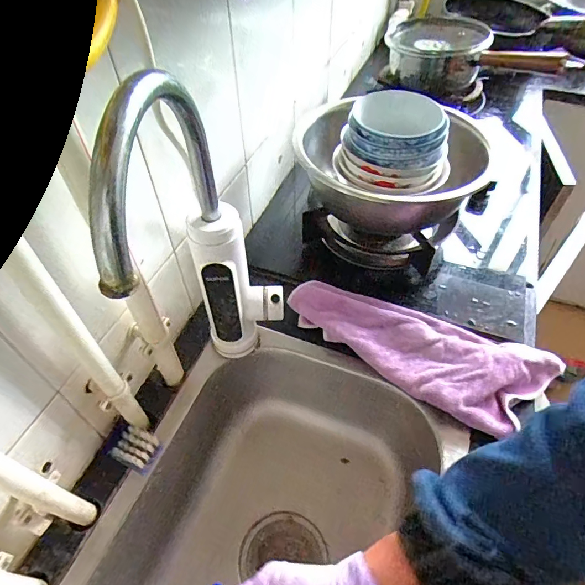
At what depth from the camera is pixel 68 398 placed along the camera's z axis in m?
0.406

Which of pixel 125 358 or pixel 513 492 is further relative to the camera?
pixel 125 358

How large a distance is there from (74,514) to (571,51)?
4.322ft

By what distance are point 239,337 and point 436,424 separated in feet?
0.851

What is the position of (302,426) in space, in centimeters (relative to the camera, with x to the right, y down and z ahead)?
(1.6, 20.2, 62.3)

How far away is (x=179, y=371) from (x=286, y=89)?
0.701m

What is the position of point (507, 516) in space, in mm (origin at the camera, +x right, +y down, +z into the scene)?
(140, 146, 268)

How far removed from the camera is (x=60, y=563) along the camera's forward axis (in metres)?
0.409

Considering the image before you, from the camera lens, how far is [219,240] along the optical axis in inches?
15.41

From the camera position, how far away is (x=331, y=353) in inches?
21.65

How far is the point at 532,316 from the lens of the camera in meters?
0.585

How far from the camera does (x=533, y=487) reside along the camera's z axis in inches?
10.47

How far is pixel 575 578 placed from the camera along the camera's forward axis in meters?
0.252

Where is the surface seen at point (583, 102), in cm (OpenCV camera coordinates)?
(77.5, -50.7, 109.7)

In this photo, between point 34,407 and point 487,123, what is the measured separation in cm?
124.9

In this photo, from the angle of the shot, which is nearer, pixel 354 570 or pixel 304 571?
pixel 354 570

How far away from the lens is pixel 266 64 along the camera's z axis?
0.884m

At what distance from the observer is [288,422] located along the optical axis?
2.044 ft

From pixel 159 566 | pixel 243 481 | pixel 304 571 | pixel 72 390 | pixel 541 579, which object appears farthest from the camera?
pixel 243 481

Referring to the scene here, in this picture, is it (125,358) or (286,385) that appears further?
(286,385)

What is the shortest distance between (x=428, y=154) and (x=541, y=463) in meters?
0.381

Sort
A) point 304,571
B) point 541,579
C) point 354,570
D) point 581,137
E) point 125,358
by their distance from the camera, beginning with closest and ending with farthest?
point 541,579
point 354,570
point 304,571
point 125,358
point 581,137

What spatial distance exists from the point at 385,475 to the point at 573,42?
104.6 cm
